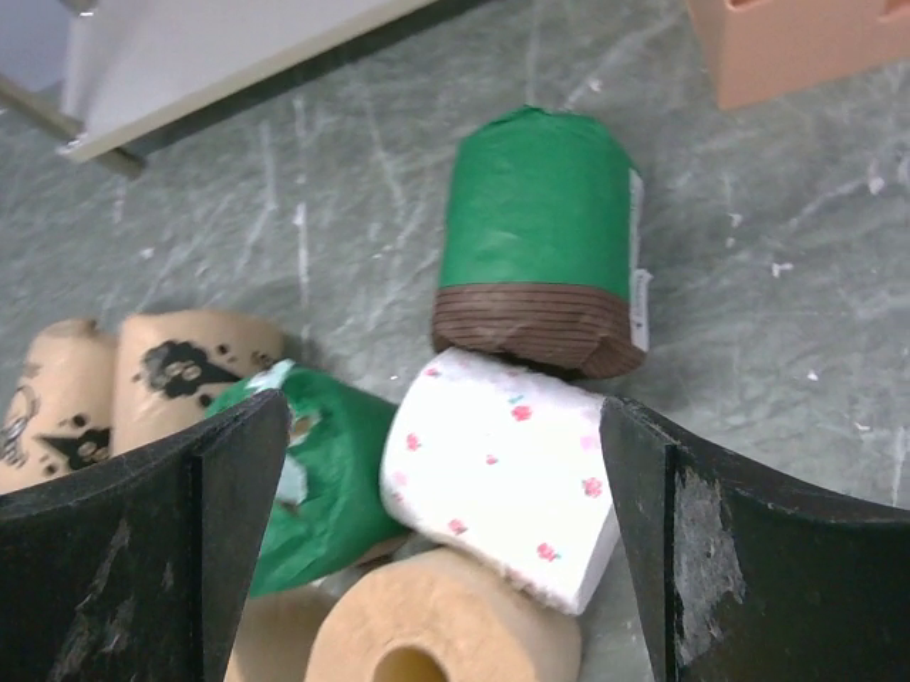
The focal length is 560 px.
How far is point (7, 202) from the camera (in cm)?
64.9
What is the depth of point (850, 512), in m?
0.070
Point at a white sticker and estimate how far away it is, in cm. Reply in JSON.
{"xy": [643, 277], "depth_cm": 31.4}
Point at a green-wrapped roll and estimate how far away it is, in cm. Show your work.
Pixel: (327, 522)
Edge pixels: (290, 361), (338, 570)
Apparent size = √((338 − 290)² + (570 − 361)²) = 214 px
Actual size ≈ 11.3 cm
Distance from the camera = focal length × actual size / apparent size = 560 × 11.3 / 214 = 29.6 cm
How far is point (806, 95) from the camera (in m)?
0.357
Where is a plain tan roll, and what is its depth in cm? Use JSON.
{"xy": [431, 617], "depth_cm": 25.2}
